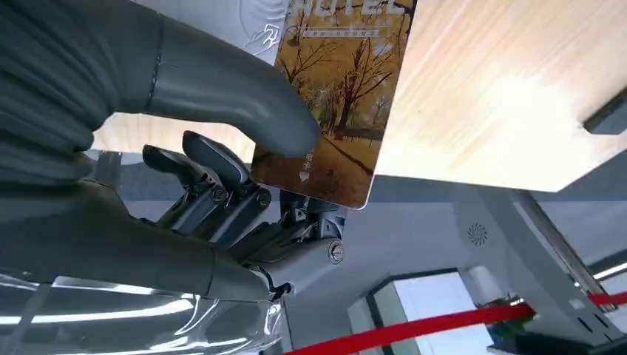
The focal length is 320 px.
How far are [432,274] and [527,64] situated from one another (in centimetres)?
361.1

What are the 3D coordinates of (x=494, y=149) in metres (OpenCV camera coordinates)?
(0.206, -0.034, 0.363)

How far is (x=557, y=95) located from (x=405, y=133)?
0.15m

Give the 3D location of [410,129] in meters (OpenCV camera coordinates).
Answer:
(0.091, -0.048, 0.301)

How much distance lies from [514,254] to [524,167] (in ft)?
3.05

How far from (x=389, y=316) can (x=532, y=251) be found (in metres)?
2.36

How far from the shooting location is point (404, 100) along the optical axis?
269 mm

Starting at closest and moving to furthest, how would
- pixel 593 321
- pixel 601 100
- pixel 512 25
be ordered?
pixel 512 25, pixel 601 100, pixel 593 321

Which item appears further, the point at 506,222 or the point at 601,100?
the point at 506,222

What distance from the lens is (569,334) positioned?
1.00 metres

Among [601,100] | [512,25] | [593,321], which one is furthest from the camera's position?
[593,321]

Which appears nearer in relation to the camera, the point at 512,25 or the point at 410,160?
the point at 512,25

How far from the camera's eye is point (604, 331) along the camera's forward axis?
40.04 inches

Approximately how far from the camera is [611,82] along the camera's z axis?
30.6 centimetres

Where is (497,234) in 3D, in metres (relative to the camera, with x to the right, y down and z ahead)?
(0.714, 0.214, 1.233)

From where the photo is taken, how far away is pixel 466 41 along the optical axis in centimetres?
23.4

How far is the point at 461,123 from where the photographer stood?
1.019 feet

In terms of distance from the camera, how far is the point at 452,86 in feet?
0.88

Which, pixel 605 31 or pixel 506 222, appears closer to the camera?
pixel 605 31

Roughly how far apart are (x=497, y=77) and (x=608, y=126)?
0.581ft

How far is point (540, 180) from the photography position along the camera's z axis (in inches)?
17.89

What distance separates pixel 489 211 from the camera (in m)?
1.28

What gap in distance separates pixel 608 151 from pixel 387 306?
3.18 meters
